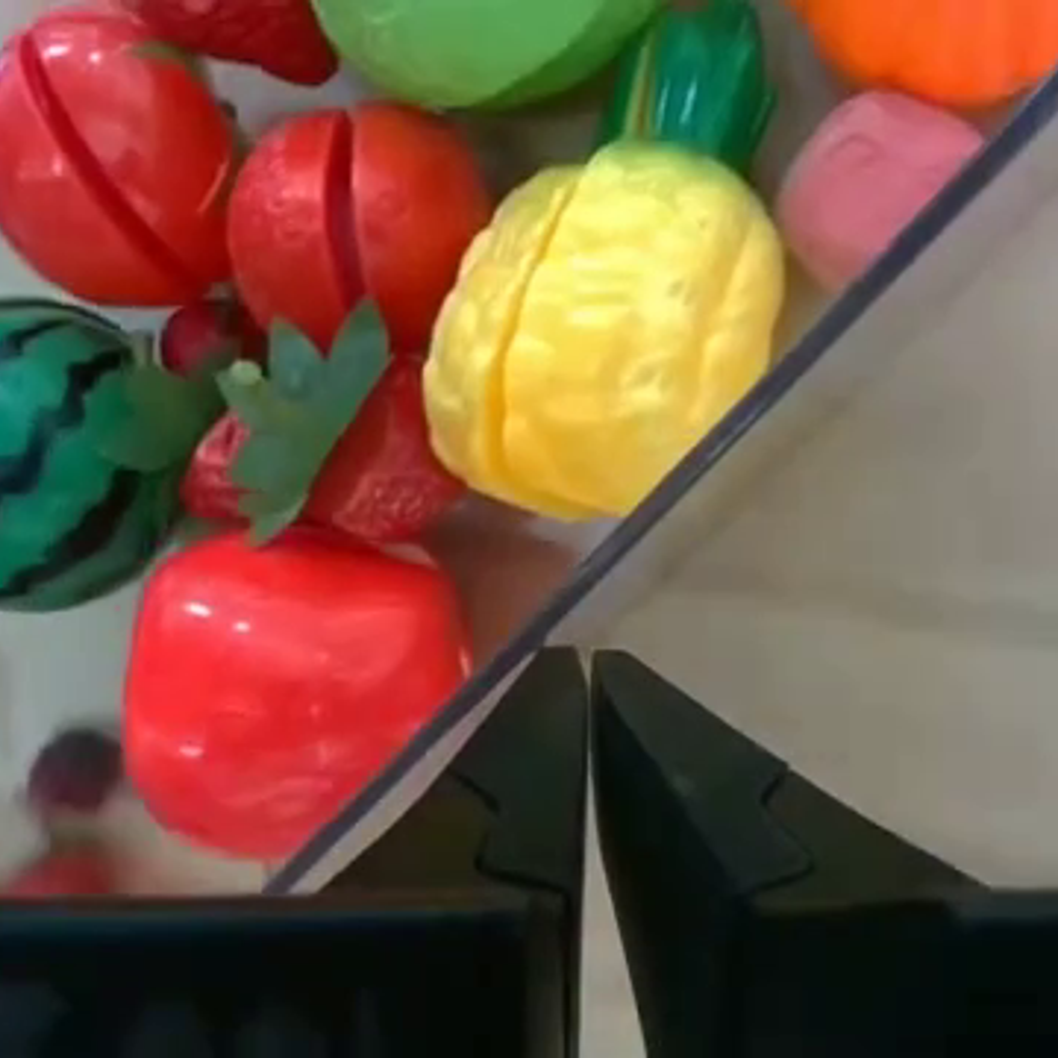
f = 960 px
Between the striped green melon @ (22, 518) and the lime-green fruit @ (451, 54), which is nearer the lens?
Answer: lime-green fruit
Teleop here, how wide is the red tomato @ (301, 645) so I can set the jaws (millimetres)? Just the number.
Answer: 49
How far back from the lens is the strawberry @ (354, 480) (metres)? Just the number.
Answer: 0.161
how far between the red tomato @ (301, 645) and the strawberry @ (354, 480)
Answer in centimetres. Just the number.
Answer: 2.9
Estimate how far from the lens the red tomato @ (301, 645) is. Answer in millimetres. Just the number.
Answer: 152
